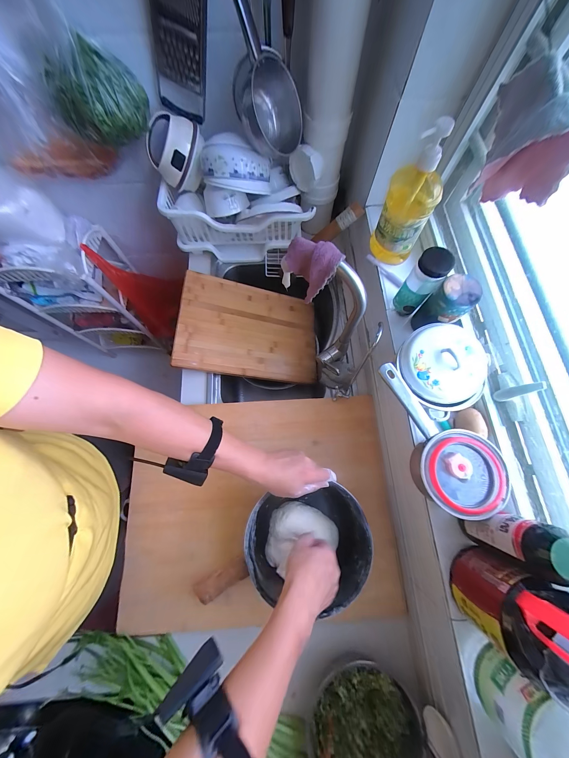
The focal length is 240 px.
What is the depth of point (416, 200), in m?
0.47
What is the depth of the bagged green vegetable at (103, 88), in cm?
58.0
